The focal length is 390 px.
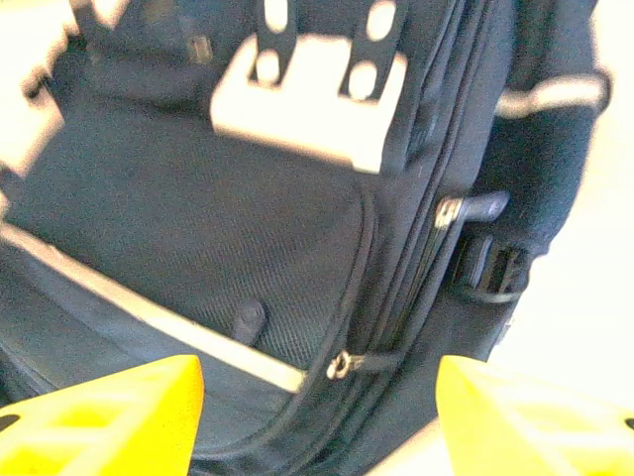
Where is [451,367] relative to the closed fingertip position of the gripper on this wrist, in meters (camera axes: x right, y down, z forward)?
(0.028, -0.005, -0.009)

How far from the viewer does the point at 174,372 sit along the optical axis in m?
0.08

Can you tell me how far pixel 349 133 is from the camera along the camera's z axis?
0.643 ft

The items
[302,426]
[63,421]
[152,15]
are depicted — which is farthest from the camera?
[152,15]

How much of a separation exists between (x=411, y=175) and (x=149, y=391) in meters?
0.15

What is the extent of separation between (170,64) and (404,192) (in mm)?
185

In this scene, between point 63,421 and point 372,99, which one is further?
point 372,99

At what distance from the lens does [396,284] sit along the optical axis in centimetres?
18.6

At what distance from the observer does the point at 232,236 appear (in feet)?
0.65

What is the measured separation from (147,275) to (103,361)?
0.157 feet

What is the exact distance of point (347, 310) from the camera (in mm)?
172

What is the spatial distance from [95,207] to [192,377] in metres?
0.19

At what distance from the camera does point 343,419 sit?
185 millimetres

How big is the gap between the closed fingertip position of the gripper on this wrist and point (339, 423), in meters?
0.11

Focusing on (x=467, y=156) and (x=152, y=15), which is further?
(x=152, y=15)

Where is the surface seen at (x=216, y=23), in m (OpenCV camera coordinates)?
(-0.066, -0.144, 0.260)

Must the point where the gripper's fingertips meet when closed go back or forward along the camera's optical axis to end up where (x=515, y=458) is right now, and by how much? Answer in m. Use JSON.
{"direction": "back", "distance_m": 0.035}

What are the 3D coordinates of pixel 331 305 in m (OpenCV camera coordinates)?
(0.007, 0.030, 0.175)

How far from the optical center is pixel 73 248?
0.765 feet

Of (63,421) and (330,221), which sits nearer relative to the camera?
(63,421)

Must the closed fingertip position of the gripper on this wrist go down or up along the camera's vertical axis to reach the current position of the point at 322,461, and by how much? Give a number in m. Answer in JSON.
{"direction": "down", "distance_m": 0.077}

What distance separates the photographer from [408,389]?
19.2 cm

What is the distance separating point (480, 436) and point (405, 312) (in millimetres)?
122

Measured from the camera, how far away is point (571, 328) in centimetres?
24.0

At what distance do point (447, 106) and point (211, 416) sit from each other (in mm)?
189

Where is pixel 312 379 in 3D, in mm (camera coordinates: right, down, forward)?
(-1, 62, 170)

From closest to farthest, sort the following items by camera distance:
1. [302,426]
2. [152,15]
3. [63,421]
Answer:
[63,421] → [302,426] → [152,15]
